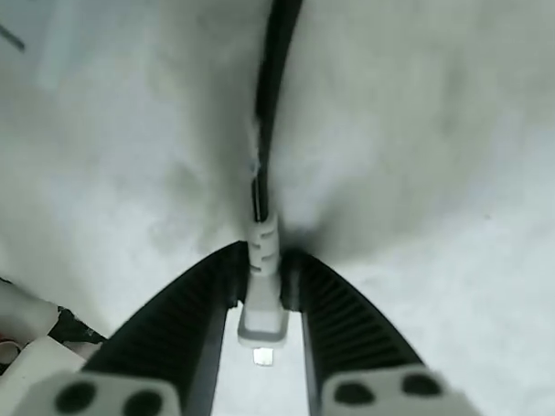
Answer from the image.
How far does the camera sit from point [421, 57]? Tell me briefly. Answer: Maybe 7.2 centimeters.
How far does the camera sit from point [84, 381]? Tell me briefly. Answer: Maybe 7.5 centimeters.
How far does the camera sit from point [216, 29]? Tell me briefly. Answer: Maybe 8.3 centimeters.
